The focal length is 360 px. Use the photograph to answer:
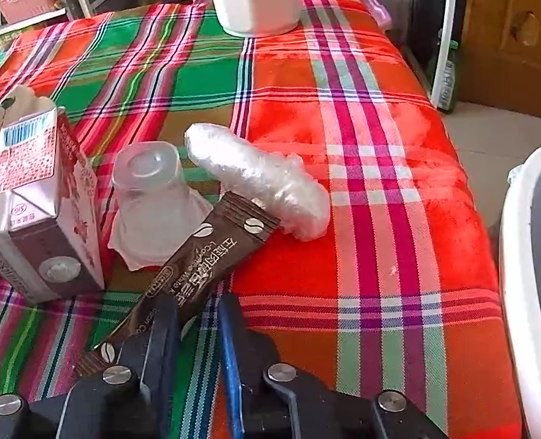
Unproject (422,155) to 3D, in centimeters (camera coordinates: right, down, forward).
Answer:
(8.2, -3.3, 17.7)

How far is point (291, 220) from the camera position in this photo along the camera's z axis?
0.452ft

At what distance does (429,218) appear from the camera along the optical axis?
0.151 metres

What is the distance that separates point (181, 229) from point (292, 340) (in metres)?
0.060

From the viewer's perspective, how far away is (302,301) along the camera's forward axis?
0.133 m

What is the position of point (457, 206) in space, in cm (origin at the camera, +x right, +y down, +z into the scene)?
(9.0, -0.6, 15.4)

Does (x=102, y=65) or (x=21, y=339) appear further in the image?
(x=102, y=65)

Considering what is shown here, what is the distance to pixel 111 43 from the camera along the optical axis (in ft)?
0.972

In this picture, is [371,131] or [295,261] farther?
[371,131]

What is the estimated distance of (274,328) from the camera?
0.126 metres

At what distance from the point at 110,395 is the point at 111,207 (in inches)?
4.67

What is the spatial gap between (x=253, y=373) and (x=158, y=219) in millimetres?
75

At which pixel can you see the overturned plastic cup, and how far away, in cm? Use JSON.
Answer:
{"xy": [147, 192], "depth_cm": 12.2}

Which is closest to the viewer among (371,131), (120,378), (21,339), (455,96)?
(120,378)

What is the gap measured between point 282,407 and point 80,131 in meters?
0.212

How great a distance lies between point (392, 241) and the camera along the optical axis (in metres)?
0.146

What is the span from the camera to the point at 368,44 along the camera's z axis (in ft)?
0.860

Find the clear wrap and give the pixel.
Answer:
(261, 180)

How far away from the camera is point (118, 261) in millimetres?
145
